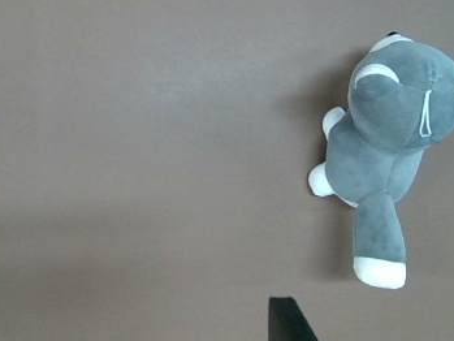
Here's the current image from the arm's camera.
The gap between the jaw tips and the grey-and-white plush dog seen at column 390, row 143 is about 0.440 meters.
